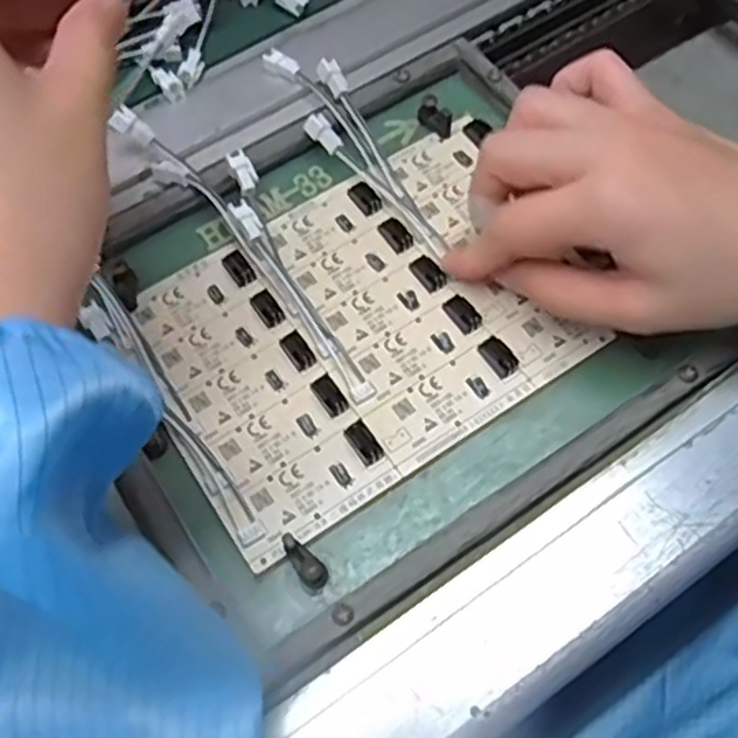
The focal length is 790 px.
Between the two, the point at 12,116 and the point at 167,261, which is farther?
the point at 167,261

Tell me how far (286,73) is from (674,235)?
0.659 feet

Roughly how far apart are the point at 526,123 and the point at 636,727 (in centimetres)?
33.9

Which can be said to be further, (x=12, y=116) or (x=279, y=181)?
(x=279, y=181)

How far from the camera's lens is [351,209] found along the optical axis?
0.35 m

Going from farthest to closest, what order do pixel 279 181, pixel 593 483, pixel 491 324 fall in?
pixel 279 181 > pixel 491 324 > pixel 593 483

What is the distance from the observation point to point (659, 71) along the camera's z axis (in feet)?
1.74

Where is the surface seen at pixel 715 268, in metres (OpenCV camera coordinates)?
(0.117, -0.034, 0.267)

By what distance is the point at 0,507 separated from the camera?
0.522 feet

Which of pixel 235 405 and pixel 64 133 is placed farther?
pixel 235 405

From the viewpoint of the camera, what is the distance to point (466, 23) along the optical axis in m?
0.39

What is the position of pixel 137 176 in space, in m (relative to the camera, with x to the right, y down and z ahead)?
(-0.105, -0.087, 0.359)

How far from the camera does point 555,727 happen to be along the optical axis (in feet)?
1.50

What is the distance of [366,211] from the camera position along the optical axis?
351 millimetres

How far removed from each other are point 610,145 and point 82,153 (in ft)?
0.57

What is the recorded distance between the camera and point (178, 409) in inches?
12.29

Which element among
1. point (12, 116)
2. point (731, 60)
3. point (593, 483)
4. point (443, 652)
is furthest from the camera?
point (731, 60)

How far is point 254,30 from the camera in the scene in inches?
15.68

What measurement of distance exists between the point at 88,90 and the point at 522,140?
152mm

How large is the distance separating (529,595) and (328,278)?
153mm

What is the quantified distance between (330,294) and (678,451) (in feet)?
0.50

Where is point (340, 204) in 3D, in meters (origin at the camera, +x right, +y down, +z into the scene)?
(-0.013, -0.074, 0.354)

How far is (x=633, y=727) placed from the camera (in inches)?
17.39
